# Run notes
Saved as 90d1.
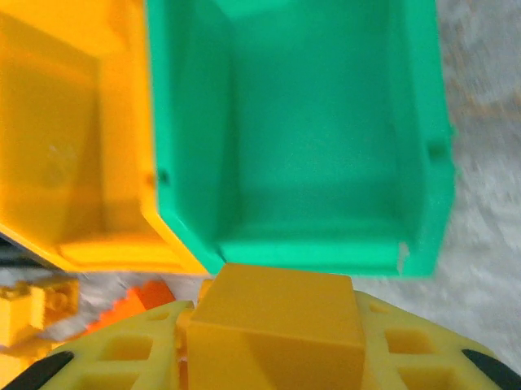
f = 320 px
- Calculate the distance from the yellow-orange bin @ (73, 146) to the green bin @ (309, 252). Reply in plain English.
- The actual distance between the yellow-orange bin @ (73, 146) and the green bin @ (309, 252) is close to 7.4 inches.
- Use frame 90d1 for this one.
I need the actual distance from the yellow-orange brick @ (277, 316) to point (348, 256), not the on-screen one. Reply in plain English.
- The direct distance between the yellow-orange brick @ (277, 316) and point (348, 256) works out to 4.0 inches.
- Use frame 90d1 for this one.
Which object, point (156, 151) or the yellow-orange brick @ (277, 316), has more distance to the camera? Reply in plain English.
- Of point (156, 151) and the yellow-orange brick @ (277, 316), the more distant from the viewpoint is point (156, 151).
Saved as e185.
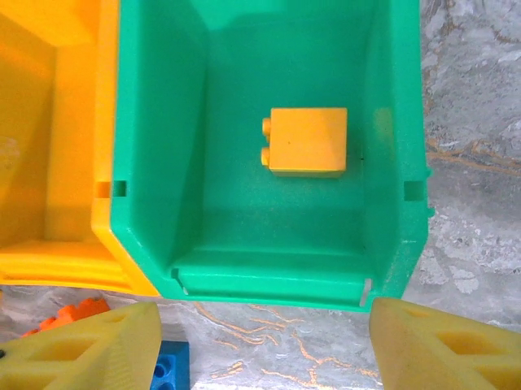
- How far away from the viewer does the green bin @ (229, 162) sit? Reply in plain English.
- Relative to the camera, the green bin @ (229, 162) sits at a depth of 7.9 inches.
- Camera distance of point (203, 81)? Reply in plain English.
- In this image, the depth of point (203, 81) is roughly 7.9 inches.
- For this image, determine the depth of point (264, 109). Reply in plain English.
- The camera sees point (264, 109) at a depth of 7.8 inches.
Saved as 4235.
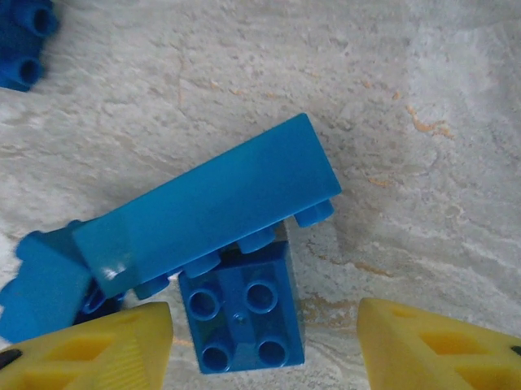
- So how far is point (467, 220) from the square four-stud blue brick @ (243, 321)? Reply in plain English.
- Measured point to point, point (467, 220) and the square four-stud blue brick @ (243, 321) are 2.9 inches apart.
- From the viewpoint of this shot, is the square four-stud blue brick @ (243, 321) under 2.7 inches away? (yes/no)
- no
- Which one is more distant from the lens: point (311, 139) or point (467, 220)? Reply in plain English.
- Of point (311, 139) and point (467, 220), the more remote from the camera is point (467, 220).
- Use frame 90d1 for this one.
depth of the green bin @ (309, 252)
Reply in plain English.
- The green bin @ (309, 252) sits 6.3 inches from the camera.
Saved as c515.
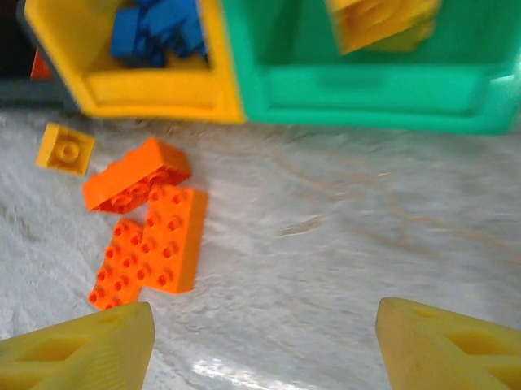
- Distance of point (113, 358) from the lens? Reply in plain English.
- In this image, the depth of point (113, 358) is roughly 2.8 inches.
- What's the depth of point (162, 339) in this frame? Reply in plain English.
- From where the picture was taken, point (162, 339) is about 8.1 inches away.
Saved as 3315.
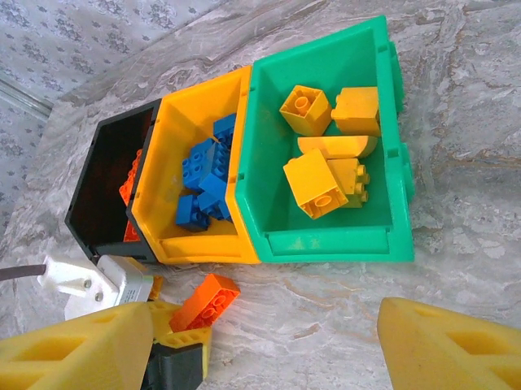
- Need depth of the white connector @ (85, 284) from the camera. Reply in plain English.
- Relative to the camera, the white connector @ (85, 284) sits at a depth of 8.6 inches.
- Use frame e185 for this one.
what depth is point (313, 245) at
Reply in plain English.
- Point (313, 245) appears at a camera distance of 7.4 inches.
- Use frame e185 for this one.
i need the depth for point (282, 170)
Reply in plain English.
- The depth of point (282, 170) is 6.5 inches.
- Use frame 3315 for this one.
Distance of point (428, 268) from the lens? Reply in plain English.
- Point (428, 268) has a depth from the camera of 9.1 inches.
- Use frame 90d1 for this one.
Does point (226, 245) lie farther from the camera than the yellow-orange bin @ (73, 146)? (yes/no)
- no
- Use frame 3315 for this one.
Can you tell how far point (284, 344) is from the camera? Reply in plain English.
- The camera sees point (284, 344) at a depth of 10.4 inches.
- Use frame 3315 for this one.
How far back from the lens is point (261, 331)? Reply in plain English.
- Seen from the camera, point (261, 331) lies at a depth of 11.0 inches.
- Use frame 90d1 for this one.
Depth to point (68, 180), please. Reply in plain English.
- From the look of it, point (68, 180) is 8.9 inches from the camera.
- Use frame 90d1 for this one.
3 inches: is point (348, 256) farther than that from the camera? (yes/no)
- yes
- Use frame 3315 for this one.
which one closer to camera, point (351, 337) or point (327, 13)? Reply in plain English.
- Comparing point (351, 337) with point (327, 13), the nearer to the camera is point (351, 337).
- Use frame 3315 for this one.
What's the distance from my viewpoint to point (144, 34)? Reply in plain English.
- The picture puts point (144, 34) at a depth of 23.4 inches.
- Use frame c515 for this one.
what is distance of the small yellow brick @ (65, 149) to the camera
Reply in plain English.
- The small yellow brick @ (65, 149) sits 9.3 inches from the camera.
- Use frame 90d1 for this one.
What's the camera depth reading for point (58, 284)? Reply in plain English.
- The depth of point (58, 284) is 10.1 inches.
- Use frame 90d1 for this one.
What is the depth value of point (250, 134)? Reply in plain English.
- Looking through the camera, point (250, 134) is about 8.3 inches away.
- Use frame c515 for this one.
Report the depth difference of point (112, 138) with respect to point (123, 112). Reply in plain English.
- Behind point (123, 112), at a greater camera distance, sits point (112, 138), by 1.8 inches.
